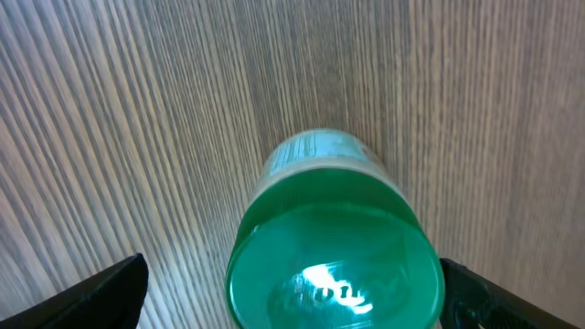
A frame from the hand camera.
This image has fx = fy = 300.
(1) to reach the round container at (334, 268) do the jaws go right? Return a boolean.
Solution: true
